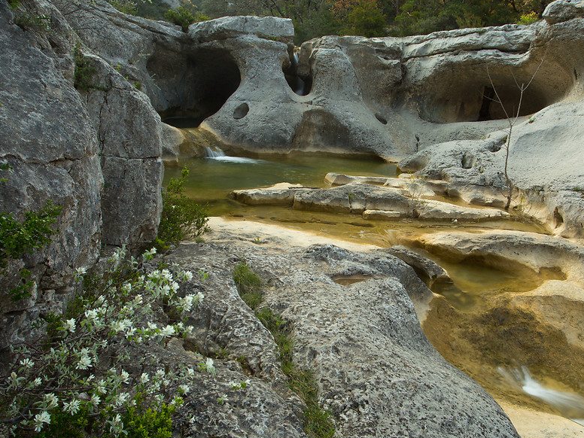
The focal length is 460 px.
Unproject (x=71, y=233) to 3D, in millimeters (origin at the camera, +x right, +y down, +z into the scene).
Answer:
(-1527, 109, 3506)

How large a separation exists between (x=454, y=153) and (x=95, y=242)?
1253cm

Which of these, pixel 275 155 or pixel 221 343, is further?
pixel 275 155

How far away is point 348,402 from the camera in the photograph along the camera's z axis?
11.3 feet

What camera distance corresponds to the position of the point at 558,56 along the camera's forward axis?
15.3 meters

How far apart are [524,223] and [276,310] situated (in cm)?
790

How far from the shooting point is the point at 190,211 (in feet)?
21.4

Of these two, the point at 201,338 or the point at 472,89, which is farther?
the point at 472,89

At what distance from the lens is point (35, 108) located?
3.57 m

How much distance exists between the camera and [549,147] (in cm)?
1318

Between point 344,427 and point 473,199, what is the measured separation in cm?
1006

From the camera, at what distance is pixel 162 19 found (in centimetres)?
2376

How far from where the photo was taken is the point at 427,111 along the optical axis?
21260 millimetres

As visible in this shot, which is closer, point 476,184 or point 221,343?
point 221,343

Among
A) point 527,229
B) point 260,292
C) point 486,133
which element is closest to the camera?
point 260,292

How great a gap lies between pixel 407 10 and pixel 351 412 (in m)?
26.4

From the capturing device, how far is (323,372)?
373 centimetres

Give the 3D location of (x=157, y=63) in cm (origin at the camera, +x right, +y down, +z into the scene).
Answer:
(-605, -714, 2277)

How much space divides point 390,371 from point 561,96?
17468 mm

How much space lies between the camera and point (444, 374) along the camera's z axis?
416 centimetres

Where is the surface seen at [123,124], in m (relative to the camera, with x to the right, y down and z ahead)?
(-1.77, -1.00, 5.31)

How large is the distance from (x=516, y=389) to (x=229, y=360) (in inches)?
141

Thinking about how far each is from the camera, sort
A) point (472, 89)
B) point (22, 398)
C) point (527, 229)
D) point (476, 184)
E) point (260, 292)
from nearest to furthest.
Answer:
point (22, 398) → point (260, 292) → point (527, 229) → point (476, 184) → point (472, 89)
